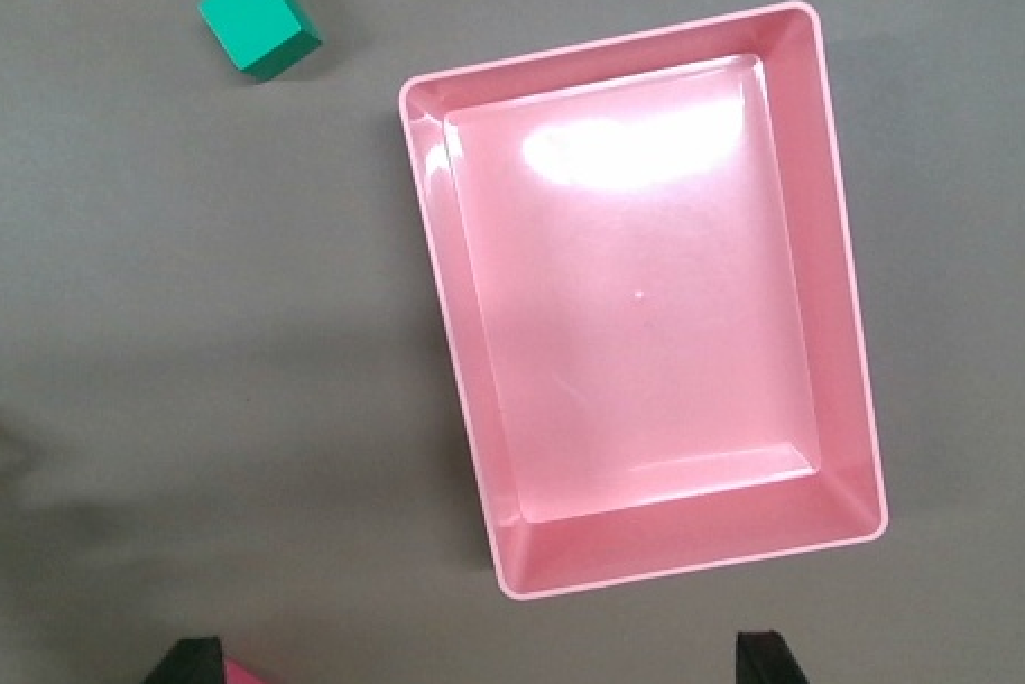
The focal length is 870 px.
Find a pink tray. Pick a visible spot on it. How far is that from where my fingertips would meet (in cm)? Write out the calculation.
Where the fingertips would meet: at (482, 647), depth ≈ 16.4 cm
Pink tray: at (631, 193), depth ≈ 59.5 cm
Ahead = object depth - fingertip depth = 59.5 - 16.4 = 43.1 cm
Right of the fingertips ≈ 7.4 cm
Down from the fingertips ≈ -15.4 cm
Total distance = sqrt(ahead^2 + right^2 + down^2) = sqrt(43.1^2 + 7.4^2 + (-15.4)^2) = 46.4 cm
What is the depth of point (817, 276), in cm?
56.0
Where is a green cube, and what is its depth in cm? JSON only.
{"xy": [252, 14], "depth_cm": 54.0}
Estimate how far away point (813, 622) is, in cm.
64.2
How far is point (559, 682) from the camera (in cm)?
65.8
